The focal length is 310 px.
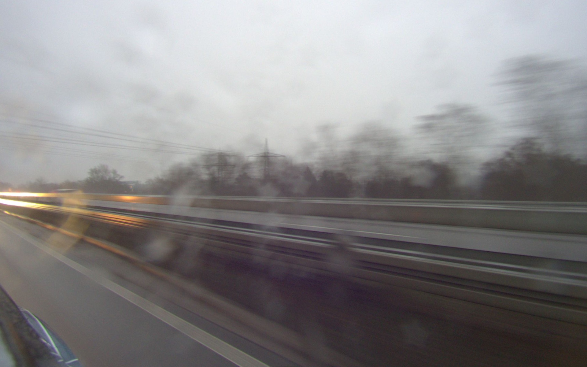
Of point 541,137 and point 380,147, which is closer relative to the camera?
point 541,137

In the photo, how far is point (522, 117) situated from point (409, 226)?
784 inches

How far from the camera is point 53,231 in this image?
10671 mm

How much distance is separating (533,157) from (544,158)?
2.13 feet

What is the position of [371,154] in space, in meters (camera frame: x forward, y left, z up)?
(22.52, -6.10, 2.03)

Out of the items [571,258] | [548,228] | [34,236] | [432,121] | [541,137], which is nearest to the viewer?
[548,228]

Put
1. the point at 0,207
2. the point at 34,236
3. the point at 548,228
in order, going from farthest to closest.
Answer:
the point at 0,207, the point at 34,236, the point at 548,228

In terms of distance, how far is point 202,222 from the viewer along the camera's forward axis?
45.3 ft

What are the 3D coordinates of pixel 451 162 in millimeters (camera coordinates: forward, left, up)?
(21038, -11205, 1357)

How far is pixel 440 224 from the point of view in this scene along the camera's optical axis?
10.00 feet

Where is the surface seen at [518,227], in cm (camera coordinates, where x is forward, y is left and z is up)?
(262, -198, -38)

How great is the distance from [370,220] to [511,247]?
134 cm

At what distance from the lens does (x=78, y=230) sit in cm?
968

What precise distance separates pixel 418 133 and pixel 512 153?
550 centimetres

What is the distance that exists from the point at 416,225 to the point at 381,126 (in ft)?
65.6

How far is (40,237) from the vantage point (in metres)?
9.20

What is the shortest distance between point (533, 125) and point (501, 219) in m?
17.3

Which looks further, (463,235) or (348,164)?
(348,164)

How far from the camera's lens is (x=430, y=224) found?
3103 millimetres

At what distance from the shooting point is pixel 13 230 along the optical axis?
11.1 m

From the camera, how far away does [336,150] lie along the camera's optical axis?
23.5 meters

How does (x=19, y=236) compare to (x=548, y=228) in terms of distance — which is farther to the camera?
(x=19, y=236)

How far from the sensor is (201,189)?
35776 millimetres
